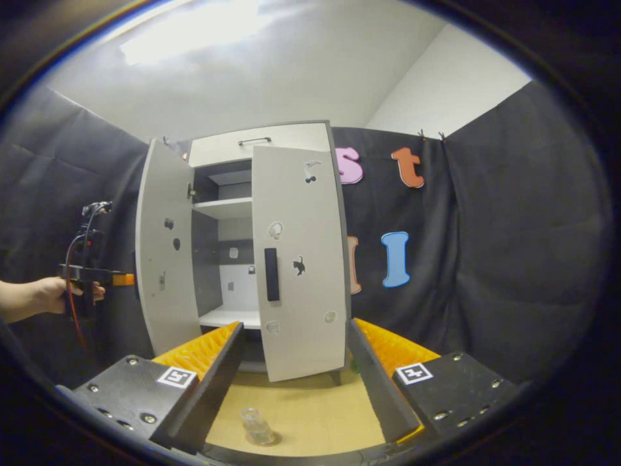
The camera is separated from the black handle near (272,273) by 508 mm.
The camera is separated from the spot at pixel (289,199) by 567 mm.
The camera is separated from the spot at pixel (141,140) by 695 mm.
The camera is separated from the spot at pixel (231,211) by 739 mm.
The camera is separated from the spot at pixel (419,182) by 1049 mm.
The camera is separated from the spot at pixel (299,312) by 536 mm.
